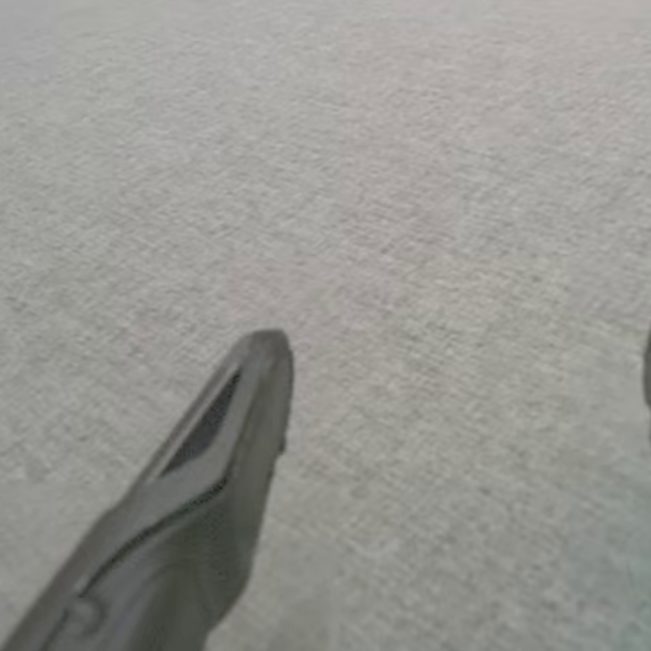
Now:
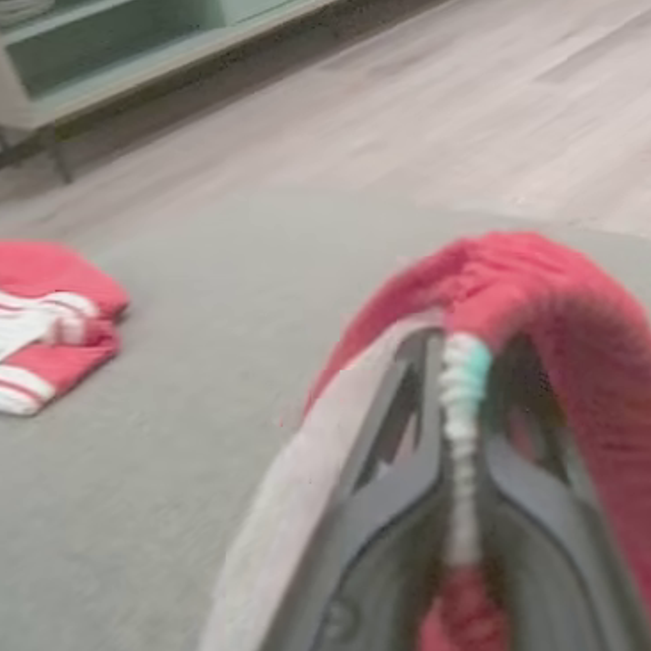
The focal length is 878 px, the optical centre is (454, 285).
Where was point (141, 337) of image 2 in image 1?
out of view
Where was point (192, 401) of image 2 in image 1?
out of view
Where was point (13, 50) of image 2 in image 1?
out of view
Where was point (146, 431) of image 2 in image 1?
out of view
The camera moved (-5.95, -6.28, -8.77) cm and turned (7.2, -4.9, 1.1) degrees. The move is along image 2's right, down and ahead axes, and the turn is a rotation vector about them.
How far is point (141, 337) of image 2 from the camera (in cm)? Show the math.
Same point in image 1: out of view, so can't triangulate
Depth ≈ 45.3 cm
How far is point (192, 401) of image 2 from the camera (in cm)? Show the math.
Same point in image 1: out of view, so can't triangulate
Depth ≈ 38.6 cm
